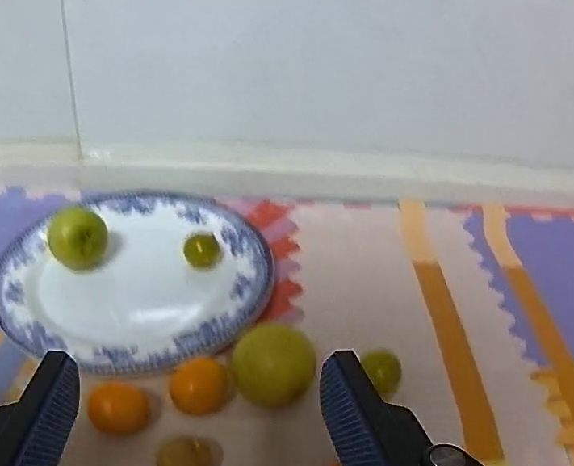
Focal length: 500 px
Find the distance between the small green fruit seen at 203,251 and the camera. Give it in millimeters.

378 millimeters

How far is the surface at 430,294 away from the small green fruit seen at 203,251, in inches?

7.2 inches

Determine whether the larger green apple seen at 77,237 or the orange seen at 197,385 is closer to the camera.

the orange

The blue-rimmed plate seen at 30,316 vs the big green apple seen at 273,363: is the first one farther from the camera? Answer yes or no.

yes

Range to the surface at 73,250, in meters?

0.353 meters

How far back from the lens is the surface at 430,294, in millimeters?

385 millimeters

